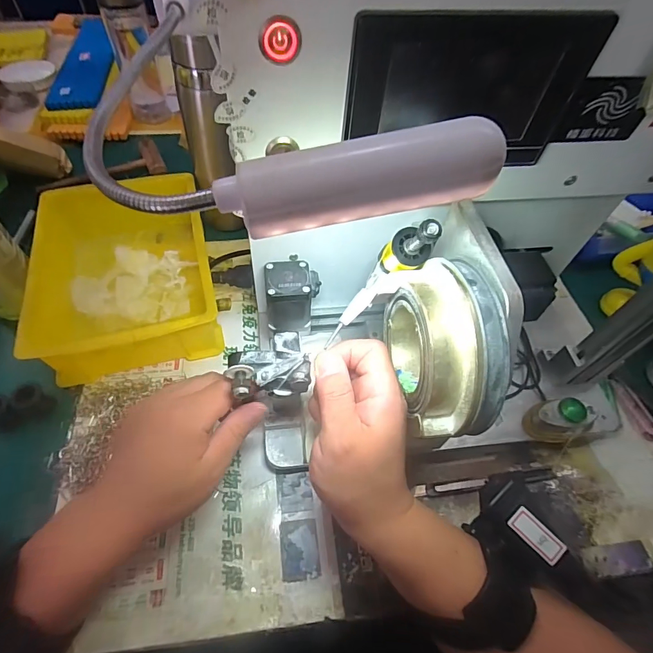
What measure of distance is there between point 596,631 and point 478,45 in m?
0.355

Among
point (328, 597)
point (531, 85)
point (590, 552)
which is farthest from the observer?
point (590, 552)

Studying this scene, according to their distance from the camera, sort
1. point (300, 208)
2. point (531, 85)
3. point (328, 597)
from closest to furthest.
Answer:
point (300, 208) → point (531, 85) → point (328, 597)

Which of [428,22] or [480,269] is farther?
[480,269]

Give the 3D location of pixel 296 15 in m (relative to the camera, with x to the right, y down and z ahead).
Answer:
(-0.015, -0.150, 0.191)

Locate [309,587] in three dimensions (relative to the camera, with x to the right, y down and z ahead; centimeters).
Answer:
(-1.5, 21.2, 31.2)

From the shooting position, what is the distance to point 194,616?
29.3 centimetres

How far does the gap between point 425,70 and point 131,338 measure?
305mm

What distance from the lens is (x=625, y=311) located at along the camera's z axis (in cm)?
32.8

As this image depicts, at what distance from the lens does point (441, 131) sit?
12.1 cm

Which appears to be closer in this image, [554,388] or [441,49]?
[441,49]

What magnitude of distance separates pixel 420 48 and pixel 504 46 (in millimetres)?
47

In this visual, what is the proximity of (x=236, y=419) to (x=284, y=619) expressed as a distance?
16.3cm

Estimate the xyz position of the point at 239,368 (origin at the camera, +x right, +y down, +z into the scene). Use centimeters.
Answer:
(-6.3, 3.1, 27.8)

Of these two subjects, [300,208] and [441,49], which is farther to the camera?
[441,49]

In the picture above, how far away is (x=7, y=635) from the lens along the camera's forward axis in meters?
0.214

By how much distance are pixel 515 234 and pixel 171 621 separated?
446mm

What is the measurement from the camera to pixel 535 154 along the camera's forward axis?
0.270 m

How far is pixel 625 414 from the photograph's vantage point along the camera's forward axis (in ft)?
1.364

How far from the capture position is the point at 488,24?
8.03 inches

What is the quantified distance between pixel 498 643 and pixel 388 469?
121 mm

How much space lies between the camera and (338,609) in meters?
0.304

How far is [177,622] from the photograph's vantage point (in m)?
0.290
